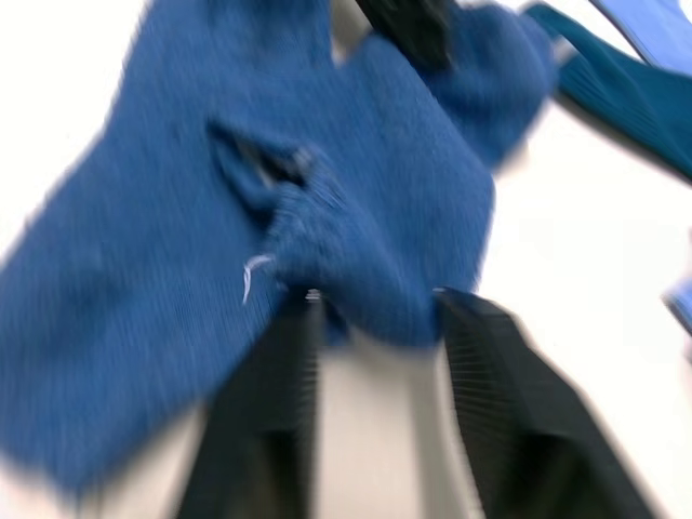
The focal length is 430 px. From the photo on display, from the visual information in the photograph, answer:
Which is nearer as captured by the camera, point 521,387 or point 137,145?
point 521,387

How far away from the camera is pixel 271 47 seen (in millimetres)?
143

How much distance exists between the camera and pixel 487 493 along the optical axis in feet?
0.246

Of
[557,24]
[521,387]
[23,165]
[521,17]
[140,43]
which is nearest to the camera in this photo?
[521,387]

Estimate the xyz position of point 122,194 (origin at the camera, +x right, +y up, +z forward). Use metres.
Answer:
(-0.056, 0.017, 0.106)

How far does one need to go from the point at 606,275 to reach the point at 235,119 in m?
0.146

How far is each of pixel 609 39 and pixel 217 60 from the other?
0.785 feet

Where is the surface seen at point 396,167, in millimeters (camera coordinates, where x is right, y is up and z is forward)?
(15, 28, 127)

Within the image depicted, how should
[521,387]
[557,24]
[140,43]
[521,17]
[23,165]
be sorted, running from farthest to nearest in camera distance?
[557,24] > [521,17] > [140,43] > [23,165] > [521,387]

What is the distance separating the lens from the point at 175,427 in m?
0.091

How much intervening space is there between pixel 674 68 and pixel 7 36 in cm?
32.4

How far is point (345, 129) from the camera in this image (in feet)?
0.434

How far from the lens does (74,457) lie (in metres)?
0.081

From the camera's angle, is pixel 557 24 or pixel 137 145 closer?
pixel 137 145

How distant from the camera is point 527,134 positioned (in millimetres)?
160

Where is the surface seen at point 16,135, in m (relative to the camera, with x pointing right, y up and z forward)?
(-0.090, 0.034, 0.113)

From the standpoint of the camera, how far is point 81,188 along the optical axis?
0.104 metres

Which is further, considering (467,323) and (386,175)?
(386,175)

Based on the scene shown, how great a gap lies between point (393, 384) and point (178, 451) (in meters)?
0.055

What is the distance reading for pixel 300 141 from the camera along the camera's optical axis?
0.125m

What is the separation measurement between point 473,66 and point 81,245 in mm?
142

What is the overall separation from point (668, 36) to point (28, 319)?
1.147 feet

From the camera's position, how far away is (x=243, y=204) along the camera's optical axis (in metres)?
0.116
